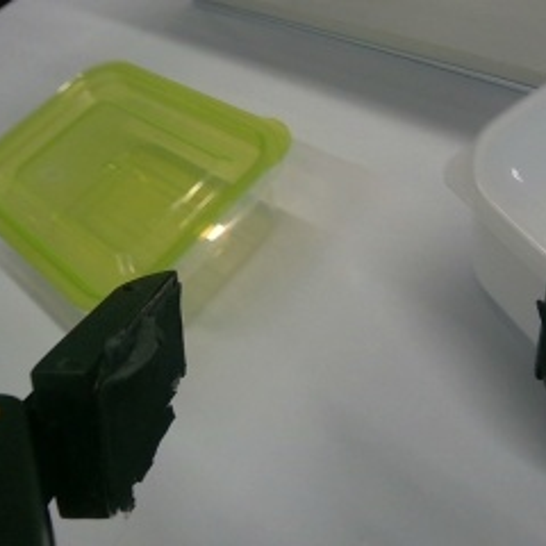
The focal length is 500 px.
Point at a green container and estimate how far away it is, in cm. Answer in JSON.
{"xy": [114, 176], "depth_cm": 27.1}
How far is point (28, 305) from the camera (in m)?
0.26
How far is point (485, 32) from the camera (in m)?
0.27
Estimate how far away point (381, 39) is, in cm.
29.8
